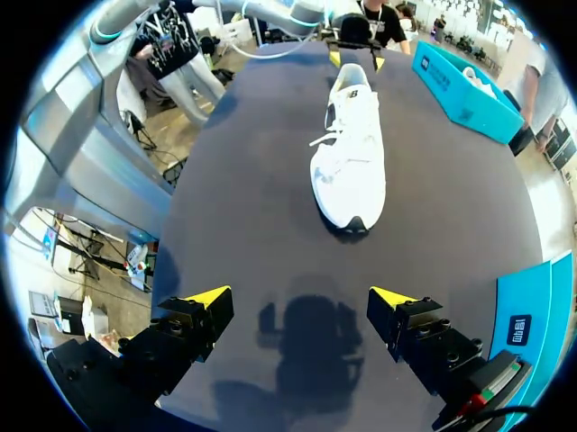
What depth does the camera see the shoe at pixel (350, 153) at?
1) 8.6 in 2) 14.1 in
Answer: 1)
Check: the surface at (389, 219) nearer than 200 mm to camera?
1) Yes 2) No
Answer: 2)
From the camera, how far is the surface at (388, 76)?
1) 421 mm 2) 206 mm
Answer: 1)
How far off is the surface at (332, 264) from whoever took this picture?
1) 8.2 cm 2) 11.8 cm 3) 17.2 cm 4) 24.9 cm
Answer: 4)
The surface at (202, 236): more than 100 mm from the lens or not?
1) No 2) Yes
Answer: 2)
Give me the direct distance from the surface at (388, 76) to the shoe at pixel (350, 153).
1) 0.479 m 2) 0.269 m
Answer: 1)
